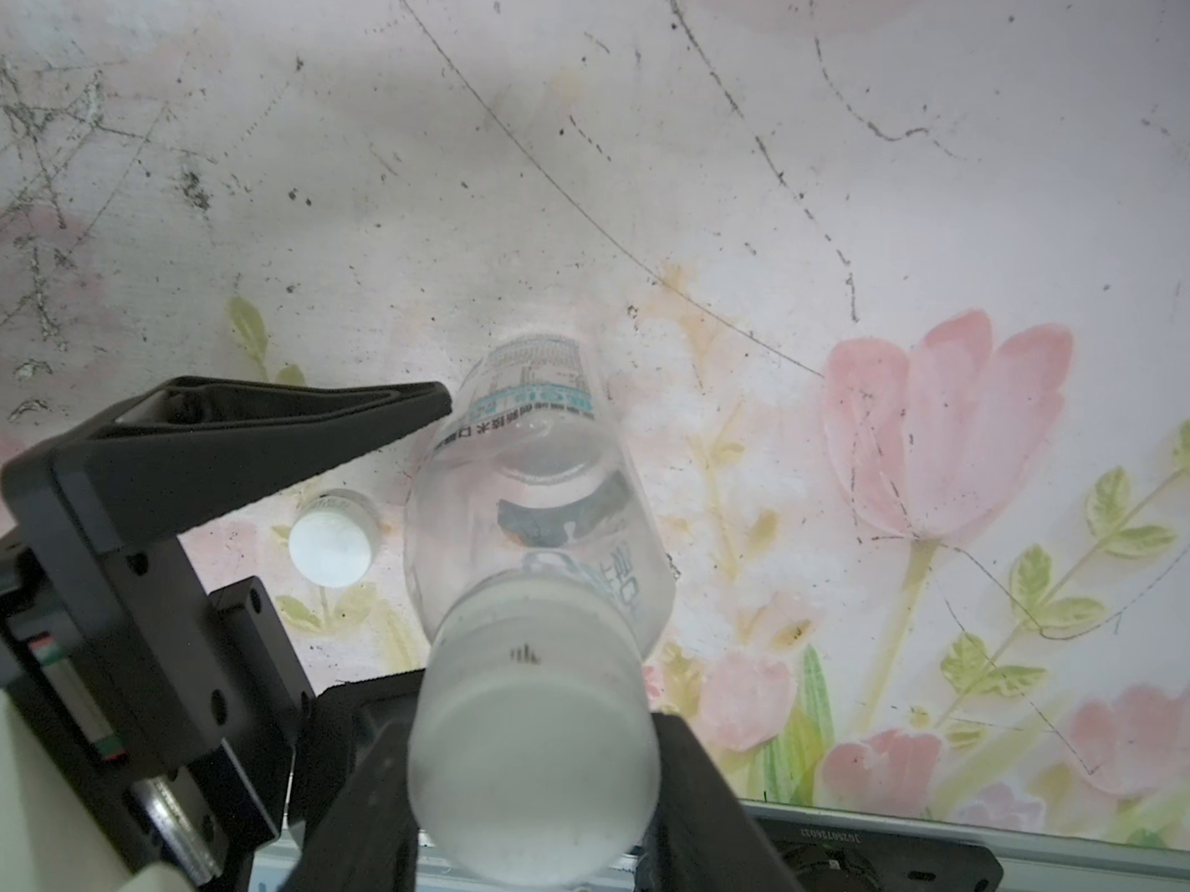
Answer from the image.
If I tell you to grab whichever is farther left in the image, which do you take, the held cap at (533,745) or the loose cap at (331,535)?
the loose cap

If the image were rotated 180 degrees in its own plane, which side of the loose cap at (331,535) would the held cap at (533,745) be on, left or right?
left

